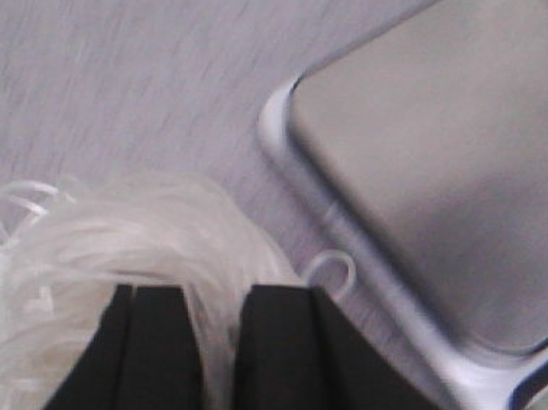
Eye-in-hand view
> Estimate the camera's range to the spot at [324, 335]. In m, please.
About 0.101 m from the camera.
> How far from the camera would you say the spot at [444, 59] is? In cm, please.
31.7 cm or so.
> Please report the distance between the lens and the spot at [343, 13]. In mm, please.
The camera is 375 mm from the spot at [343, 13].
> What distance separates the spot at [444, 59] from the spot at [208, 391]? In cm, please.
Estimated: 23.9 cm.
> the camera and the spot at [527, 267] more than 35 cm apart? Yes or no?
no
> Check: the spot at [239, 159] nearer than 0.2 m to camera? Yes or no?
no
